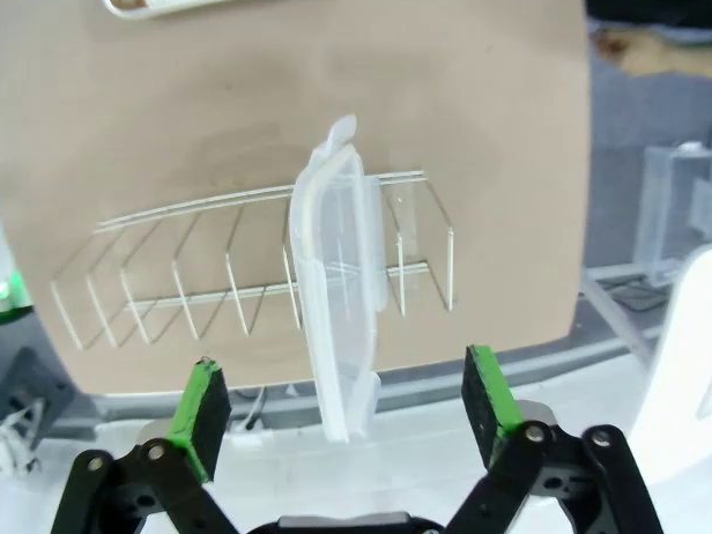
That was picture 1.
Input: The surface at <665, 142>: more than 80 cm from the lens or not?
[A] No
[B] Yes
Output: B
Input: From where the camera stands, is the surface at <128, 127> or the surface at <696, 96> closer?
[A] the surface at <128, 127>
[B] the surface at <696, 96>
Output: A
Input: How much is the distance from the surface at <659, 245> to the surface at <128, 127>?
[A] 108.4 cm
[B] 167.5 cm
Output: B
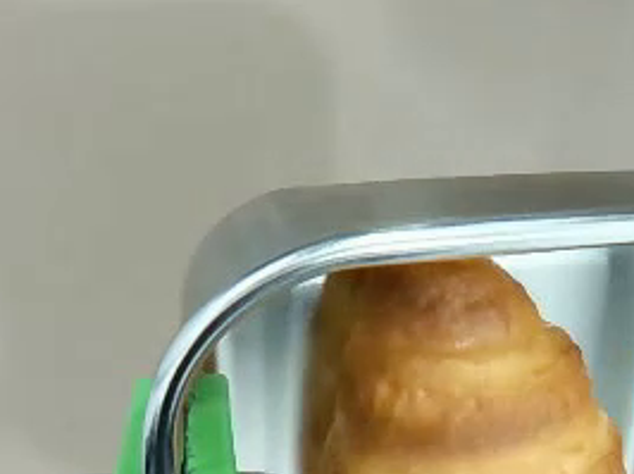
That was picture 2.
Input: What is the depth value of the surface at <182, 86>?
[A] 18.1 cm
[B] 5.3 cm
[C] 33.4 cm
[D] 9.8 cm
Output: C
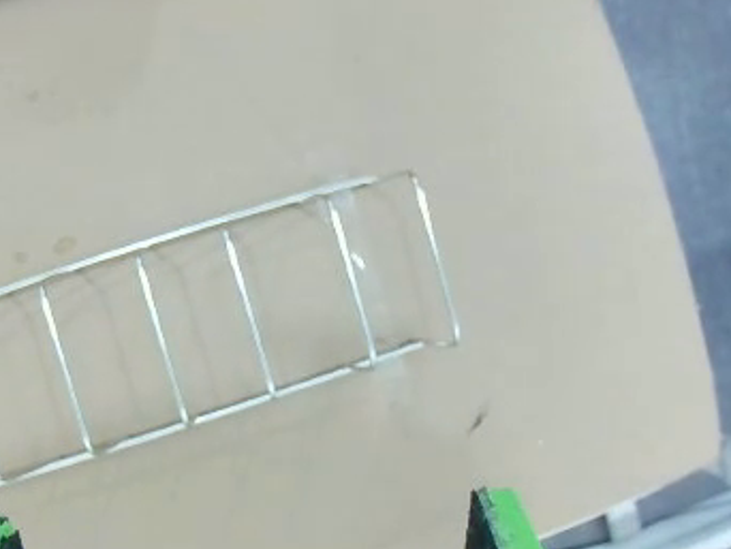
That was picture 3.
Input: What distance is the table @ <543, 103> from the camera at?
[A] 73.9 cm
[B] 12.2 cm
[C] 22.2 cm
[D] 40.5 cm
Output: D
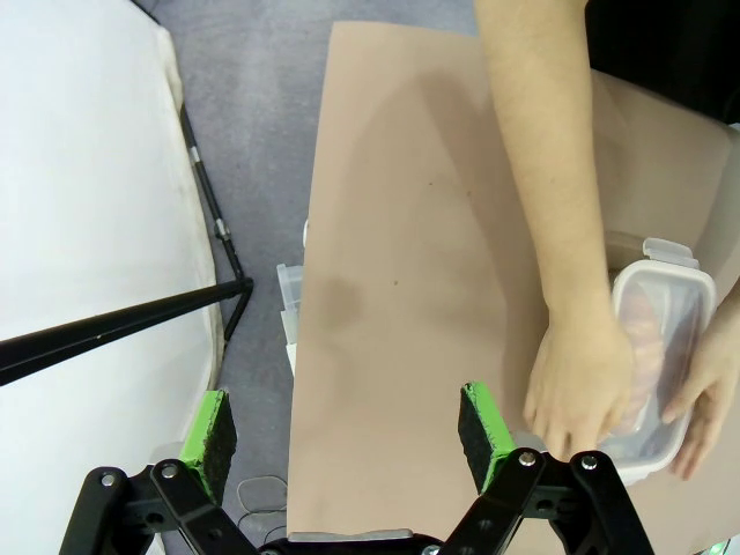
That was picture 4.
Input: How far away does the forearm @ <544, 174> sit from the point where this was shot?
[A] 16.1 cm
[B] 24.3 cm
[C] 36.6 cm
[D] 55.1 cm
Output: B
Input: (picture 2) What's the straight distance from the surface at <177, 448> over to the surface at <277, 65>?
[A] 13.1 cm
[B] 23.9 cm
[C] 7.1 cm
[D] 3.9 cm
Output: B
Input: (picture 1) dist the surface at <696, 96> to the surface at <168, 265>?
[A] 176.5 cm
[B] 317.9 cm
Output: A
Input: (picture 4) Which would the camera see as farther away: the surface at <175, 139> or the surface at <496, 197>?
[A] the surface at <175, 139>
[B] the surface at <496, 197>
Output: A
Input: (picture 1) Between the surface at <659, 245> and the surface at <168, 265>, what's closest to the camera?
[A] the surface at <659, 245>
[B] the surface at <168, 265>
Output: B
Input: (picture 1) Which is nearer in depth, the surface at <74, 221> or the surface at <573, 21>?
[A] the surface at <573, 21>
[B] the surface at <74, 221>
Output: A
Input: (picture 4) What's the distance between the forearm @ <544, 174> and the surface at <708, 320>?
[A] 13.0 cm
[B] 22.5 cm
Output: B
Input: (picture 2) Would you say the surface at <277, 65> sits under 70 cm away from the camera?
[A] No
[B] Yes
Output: B
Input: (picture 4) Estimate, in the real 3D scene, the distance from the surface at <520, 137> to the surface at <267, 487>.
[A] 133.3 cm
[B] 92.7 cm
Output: A
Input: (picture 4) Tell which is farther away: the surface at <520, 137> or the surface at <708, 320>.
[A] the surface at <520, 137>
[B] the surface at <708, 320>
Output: B
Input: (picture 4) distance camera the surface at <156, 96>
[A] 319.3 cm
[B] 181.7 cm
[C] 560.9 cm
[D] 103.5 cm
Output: D
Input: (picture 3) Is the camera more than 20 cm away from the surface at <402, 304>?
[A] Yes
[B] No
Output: A
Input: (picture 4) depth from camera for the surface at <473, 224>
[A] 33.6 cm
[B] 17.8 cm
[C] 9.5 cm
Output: A
